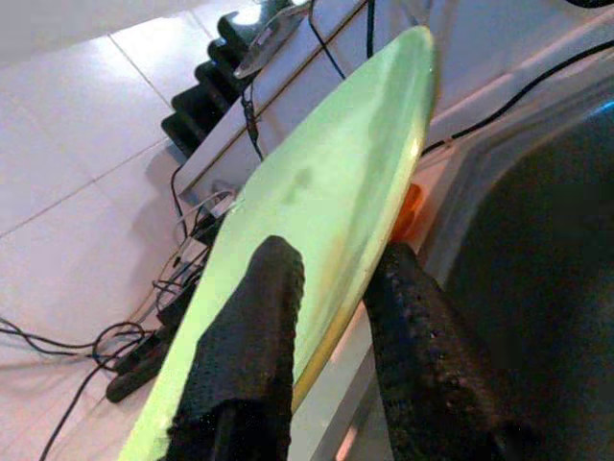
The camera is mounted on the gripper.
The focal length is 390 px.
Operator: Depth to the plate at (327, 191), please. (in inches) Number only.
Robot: 7.9
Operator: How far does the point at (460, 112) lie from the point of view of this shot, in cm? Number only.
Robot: 46.7
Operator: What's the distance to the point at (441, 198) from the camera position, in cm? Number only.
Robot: 38.1
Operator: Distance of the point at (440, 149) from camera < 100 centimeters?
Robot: Yes
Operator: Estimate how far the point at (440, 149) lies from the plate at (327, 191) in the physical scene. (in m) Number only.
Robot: 0.336
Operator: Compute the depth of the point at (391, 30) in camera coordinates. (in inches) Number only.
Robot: 17.1
